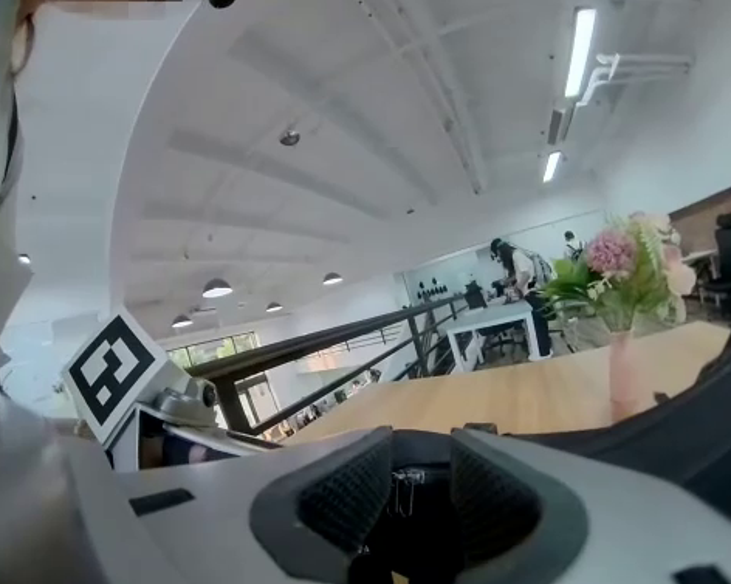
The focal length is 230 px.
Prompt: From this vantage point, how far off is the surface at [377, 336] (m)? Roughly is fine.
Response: Approx. 6.5 m

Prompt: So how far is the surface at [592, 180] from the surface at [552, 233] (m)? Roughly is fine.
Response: Approx. 1.6 m

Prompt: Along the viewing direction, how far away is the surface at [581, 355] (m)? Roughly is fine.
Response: Approx. 0.4 m

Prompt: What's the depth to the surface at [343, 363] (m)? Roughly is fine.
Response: Approx. 6.5 m

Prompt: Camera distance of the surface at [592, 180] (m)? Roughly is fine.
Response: Approx. 3.5 m

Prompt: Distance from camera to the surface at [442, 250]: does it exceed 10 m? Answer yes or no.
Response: No

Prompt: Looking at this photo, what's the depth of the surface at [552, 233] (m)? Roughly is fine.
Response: Approx. 4.3 m

